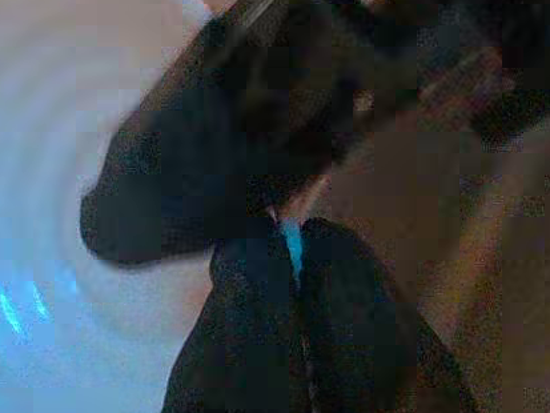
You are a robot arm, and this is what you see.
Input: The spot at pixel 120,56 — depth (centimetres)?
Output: I'd estimate 12.6 cm.
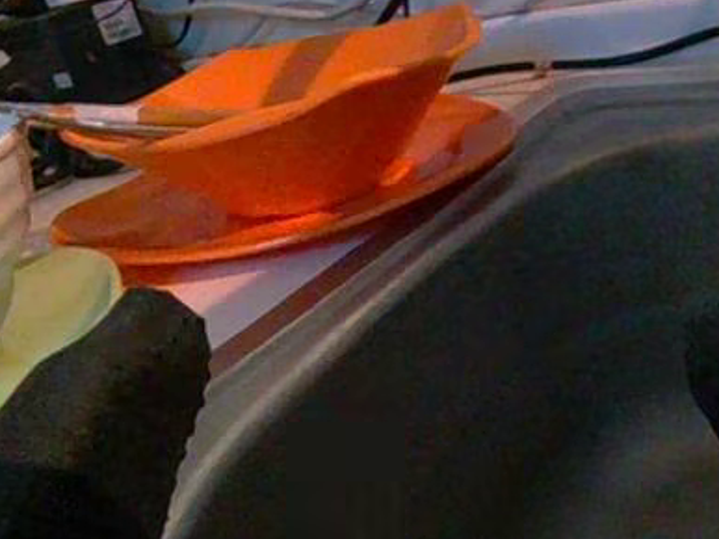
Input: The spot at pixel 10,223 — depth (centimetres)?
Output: I'd estimate 23.0 cm.
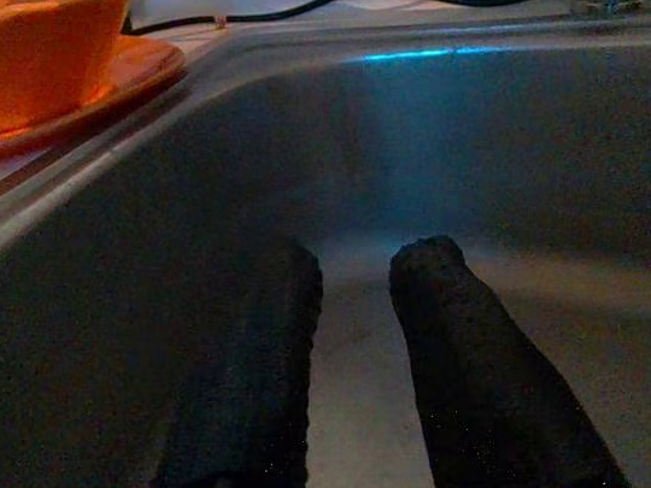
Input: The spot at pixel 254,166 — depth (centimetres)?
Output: I'd estimate 31.0 cm.
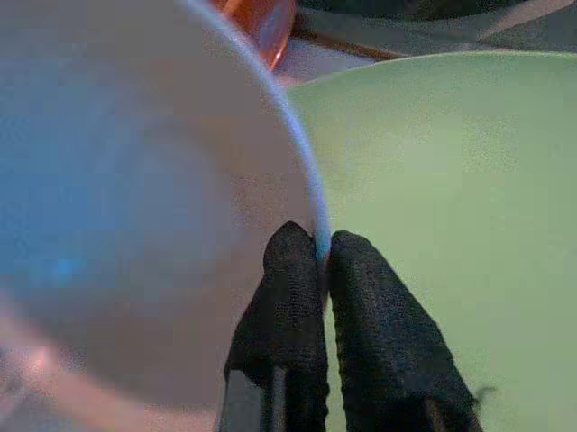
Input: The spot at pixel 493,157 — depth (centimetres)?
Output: I'd estimate 14.6 cm.
